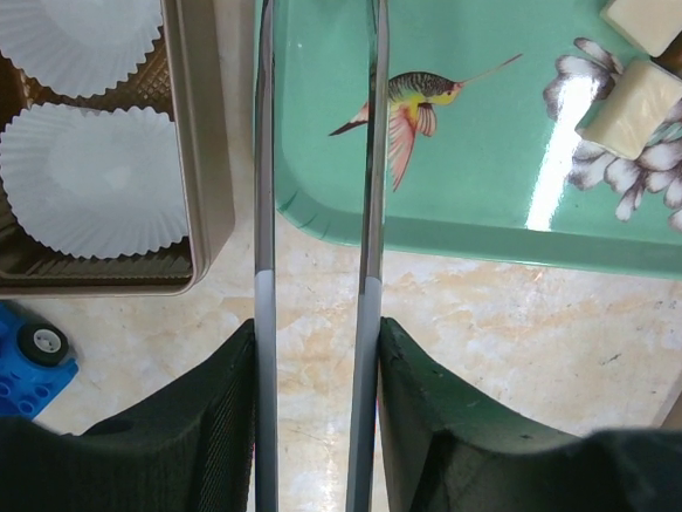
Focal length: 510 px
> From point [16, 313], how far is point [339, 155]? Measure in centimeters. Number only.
20.0
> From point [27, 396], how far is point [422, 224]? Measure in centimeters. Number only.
23.4
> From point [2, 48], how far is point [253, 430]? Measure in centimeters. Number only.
18.1
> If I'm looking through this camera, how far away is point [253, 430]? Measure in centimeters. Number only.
11.7
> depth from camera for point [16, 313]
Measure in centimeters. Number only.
27.2
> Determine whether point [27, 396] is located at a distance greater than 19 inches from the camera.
No.
